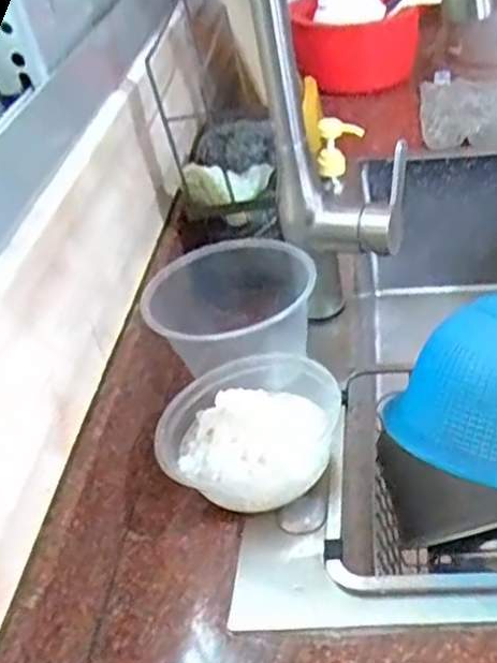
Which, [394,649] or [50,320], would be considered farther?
[50,320]

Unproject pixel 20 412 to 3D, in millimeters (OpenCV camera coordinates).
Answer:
(-132, 51, 457)

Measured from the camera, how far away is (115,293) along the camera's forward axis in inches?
23.84

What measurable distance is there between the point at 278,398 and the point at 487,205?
57.9 centimetres

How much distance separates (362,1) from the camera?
1.107 meters

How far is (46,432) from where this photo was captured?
1.552 ft

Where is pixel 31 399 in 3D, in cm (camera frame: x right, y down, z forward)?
(-12.8, 4.4, 46.7)

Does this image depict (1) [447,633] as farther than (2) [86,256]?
No

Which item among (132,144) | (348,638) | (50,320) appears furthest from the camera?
(132,144)

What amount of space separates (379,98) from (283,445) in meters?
0.736

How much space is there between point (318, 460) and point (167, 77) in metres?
0.463

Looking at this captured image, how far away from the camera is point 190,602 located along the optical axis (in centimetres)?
48.7

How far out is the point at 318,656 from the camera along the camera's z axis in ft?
1.425

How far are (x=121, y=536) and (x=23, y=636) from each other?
0.132 meters

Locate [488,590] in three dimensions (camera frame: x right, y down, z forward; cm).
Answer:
(15.5, 16.9, 44.2)

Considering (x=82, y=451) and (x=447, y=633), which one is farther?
(x=82, y=451)

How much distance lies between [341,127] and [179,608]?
1.889 ft

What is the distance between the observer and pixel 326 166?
905 millimetres

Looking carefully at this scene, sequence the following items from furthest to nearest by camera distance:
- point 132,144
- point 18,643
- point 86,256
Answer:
point 132,144, point 86,256, point 18,643

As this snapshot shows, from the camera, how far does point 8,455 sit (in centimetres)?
44.2

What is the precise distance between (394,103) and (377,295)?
0.282 meters

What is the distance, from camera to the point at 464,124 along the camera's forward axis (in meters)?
0.992

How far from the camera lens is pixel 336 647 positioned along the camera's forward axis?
0.435 meters
